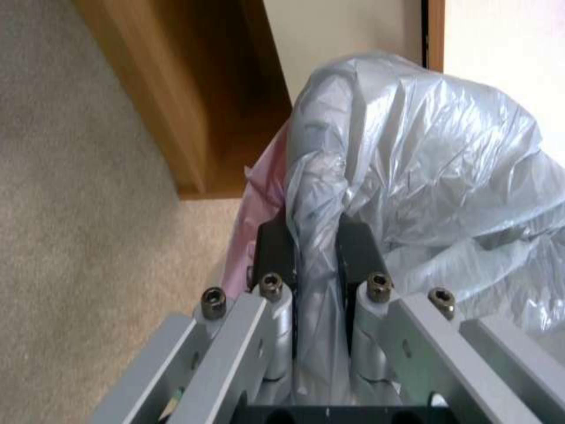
Input: So how far is the garbage bag at (441,171) from point (93,334)? No need to be exact. Don't use digits.
Output: Four hundred fifty-seven millimetres
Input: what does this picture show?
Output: a metal gripper is holding a crinkled, silvery-grey plastic bag above a beige floor.
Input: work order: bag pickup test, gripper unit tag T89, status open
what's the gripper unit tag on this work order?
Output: T89
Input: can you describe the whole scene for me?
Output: a gripper with silver arms and black fingertips is pinching a shiny grey plastic bag, with something pink showing just to the left of it. behind it there's a wooden piece of furniture with an open, box-like part, and a beige carpet-like floor fills the left side. the upper right is a bright white surface.
Input: Quick one: the garbage bag at (441,171) nearer the lens than point (222,70)? Answer yes or no.
Output: Yes
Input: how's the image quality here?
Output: it's a bit soft and grainy, with a very bright patch at the upper right.
